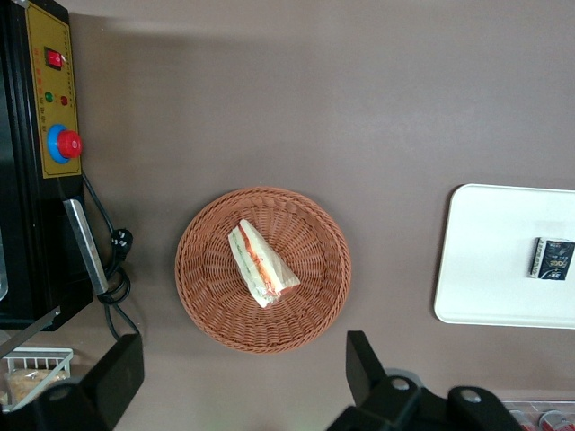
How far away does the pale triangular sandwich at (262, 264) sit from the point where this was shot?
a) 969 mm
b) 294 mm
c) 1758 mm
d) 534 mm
d)
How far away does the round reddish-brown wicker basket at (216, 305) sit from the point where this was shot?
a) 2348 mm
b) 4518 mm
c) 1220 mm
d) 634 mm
d)
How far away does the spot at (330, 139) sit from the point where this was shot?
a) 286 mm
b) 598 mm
b)
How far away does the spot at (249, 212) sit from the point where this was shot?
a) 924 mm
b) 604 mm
b)
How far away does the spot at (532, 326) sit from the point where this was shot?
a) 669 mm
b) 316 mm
a)
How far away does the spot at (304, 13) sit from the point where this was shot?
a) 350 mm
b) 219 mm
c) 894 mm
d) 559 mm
d)
